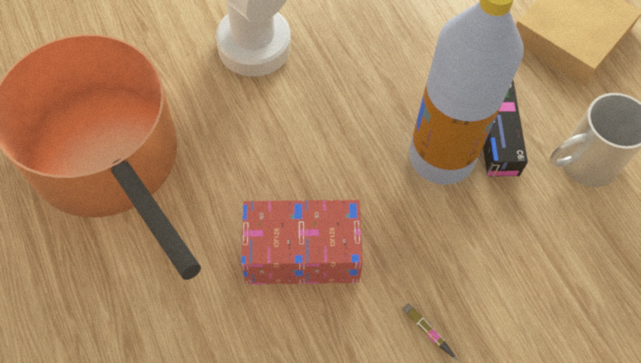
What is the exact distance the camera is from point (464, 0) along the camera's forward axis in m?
1.053

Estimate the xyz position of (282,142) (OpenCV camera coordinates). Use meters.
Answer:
(-0.051, -0.052, 0.937)

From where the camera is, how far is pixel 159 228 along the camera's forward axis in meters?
0.732

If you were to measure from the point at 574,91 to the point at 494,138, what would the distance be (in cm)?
17.0

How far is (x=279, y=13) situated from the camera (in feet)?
3.258

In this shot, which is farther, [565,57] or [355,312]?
[565,57]

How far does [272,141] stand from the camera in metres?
0.937

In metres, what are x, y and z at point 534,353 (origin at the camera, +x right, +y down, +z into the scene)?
(0.248, 0.199, 0.815)

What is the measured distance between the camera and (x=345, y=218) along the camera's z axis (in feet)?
2.662

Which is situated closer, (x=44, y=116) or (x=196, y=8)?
(x=44, y=116)

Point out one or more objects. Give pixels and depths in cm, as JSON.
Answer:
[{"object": "box", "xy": [301, 242], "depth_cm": 79.7}, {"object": "marker", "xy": [428, 329], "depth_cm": 81.4}]

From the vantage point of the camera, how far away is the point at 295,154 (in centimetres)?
92.9

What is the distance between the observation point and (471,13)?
2.246 feet

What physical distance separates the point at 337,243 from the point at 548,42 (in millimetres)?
434

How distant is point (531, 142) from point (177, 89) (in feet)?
1.599

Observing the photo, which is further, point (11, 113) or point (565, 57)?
point (565, 57)

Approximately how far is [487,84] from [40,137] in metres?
0.583

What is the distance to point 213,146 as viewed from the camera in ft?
3.059
